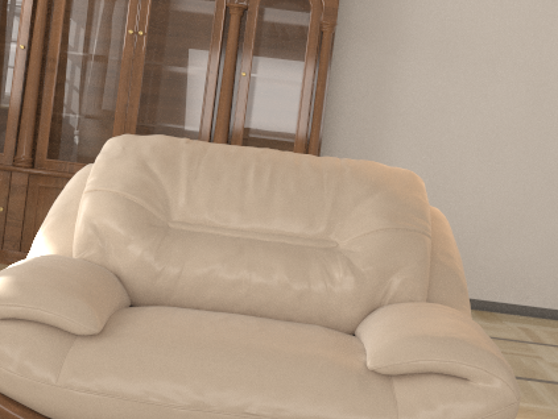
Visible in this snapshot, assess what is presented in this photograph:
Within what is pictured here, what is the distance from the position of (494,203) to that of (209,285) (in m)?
4.27

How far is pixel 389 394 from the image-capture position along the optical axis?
265 centimetres

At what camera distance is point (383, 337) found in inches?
107

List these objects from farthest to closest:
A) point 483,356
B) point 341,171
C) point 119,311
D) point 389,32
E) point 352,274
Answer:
1. point 389,32
2. point 341,171
3. point 352,274
4. point 119,311
5. point 483,356

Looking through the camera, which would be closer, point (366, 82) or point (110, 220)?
point (110, 220)

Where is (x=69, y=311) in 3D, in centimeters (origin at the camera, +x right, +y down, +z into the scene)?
(-47, 23, 265)

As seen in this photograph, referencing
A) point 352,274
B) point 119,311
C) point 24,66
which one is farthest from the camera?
point 24,66

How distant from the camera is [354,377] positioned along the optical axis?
8.72 ft

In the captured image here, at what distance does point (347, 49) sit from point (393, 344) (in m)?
4.59

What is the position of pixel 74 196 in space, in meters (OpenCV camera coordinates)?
(-0.59, -0.04, 3.35)

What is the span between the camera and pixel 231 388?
2621 mm

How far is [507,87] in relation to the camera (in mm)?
7078

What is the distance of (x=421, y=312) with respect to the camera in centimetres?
287

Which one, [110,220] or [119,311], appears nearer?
[119,311]

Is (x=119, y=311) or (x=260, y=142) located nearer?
(x=119, y=311)

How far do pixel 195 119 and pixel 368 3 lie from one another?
1352mm

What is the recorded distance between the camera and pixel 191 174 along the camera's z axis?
3260mm

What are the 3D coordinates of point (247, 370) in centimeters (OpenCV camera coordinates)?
(-7, 36, 264)

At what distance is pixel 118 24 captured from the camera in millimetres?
6527

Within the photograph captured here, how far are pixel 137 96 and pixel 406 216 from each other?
11.7ft

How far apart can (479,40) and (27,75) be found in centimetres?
270

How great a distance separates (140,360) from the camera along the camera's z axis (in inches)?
104

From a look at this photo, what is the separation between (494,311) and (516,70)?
1.46m
